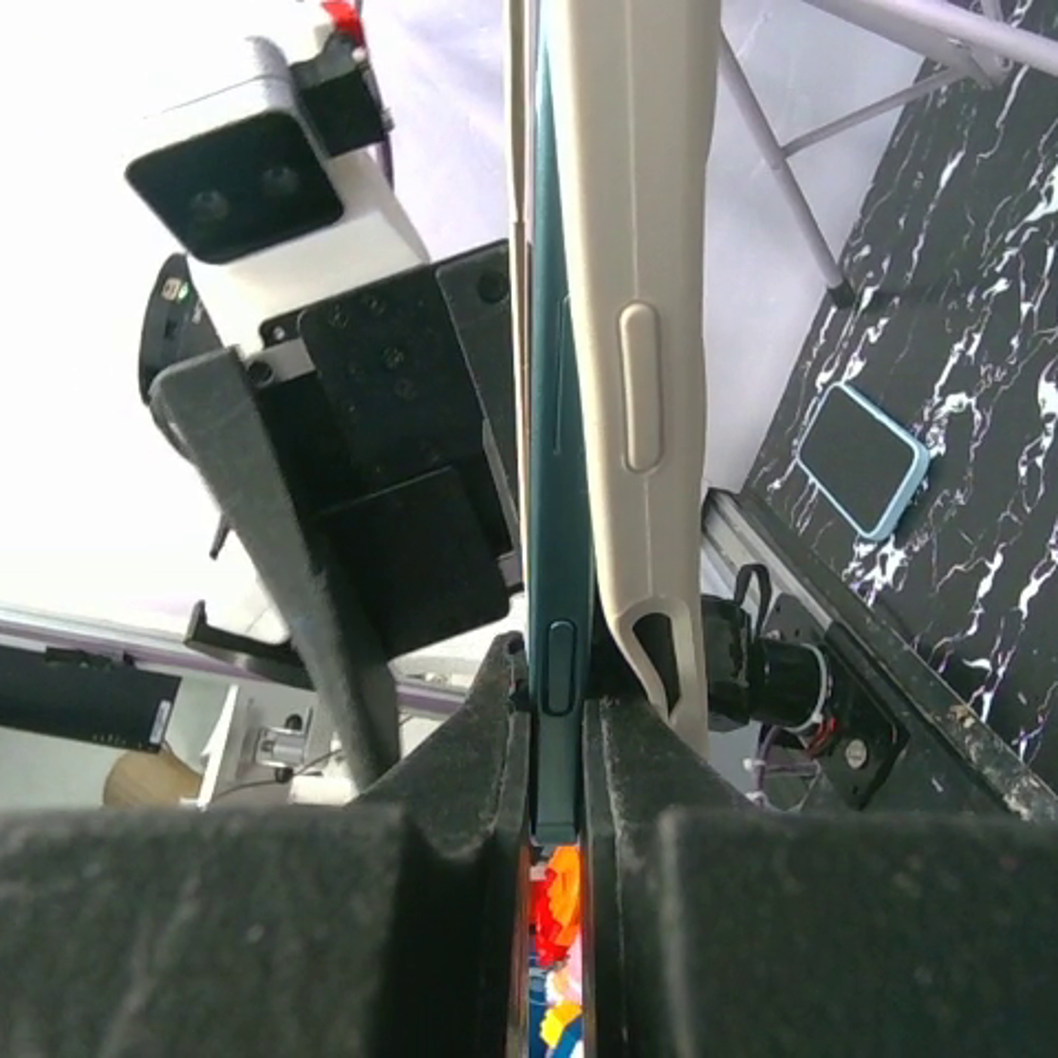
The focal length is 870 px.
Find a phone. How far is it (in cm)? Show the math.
Pixel: (862, 461)
Endpoints: (827, 500), (891, 421)
Size in the image = sqrt((891 - 827)^2 + (500 - 421)^2) = 102 px
Physical size: about 7.9 cm
Distance from the camera = focal length * physical size / size in the image = 870 * 7.9 / 102 = 67.4 cm
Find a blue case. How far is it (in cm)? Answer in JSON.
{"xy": [876, 534], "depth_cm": 60.9}
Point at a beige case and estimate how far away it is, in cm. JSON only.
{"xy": [631, 60], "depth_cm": 7.3}
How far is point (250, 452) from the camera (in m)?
0.203
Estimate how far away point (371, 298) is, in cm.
20.9
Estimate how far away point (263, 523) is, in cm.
20.2
